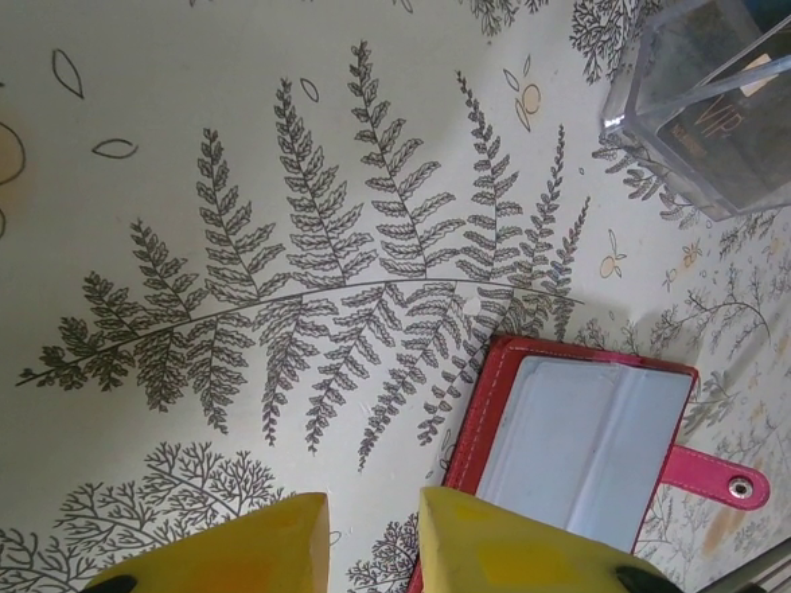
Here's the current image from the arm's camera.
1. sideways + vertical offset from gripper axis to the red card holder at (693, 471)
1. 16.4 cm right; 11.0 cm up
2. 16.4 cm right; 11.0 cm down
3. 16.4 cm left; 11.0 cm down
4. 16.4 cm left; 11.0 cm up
2
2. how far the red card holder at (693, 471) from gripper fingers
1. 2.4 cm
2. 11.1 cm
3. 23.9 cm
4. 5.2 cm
3
